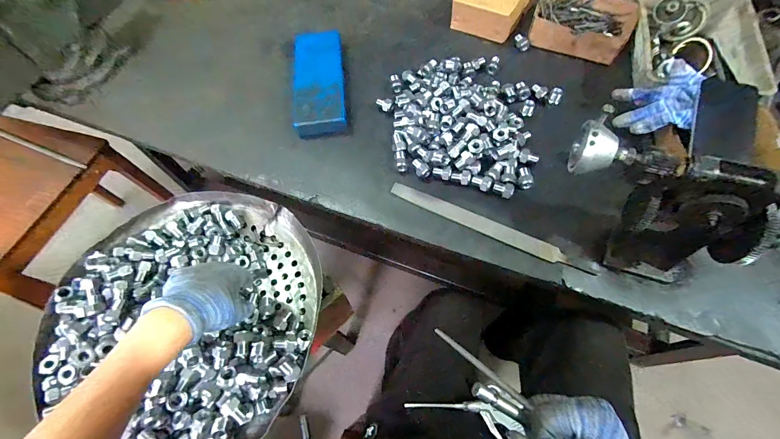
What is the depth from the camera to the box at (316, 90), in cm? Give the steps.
Edges: (313, 32), (320, 136)
Actual size across the view ≈ 19.1 cm
Size in pixels = √((320 - 313)² + (136 - 32)²) = 104 px
Focal length ≈ 330 px
Distance from the camera = focal length · actual size / size in pixels = 330 · 19.1 / 104 = 60.6 cm
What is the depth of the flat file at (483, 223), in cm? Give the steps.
Edges: (391, 188), (598, 272)
Actual size across the view ≈ 32.0 cm
Size in pixels = √((598 - 391)² + (272 - 188)²) = 223 px
Distance from the camera = focal length · actual size / size in pixels = 330 · 32.0 / 223 = 47.4 cm
